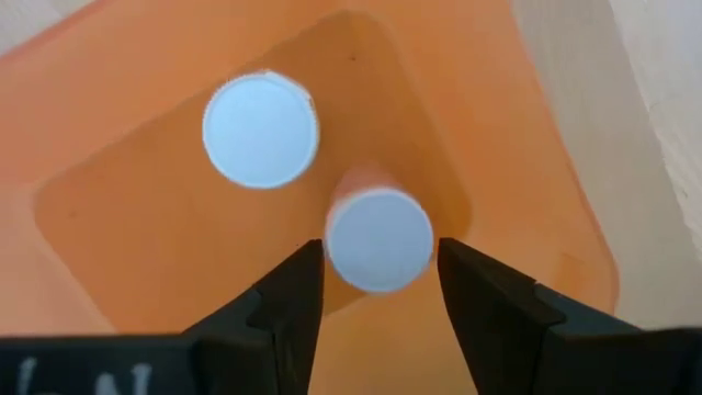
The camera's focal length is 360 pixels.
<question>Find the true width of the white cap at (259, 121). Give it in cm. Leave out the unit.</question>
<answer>2.6</answer>
